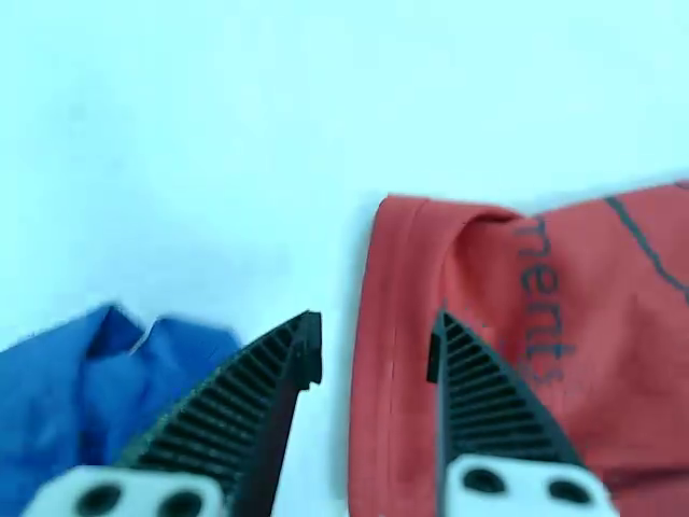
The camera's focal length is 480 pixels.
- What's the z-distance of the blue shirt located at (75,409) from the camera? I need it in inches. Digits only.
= 6.9
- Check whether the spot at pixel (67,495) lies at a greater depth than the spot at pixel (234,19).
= No
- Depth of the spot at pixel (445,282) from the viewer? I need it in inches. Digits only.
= 7.8
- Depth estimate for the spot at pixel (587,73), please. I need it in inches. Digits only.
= 7.7
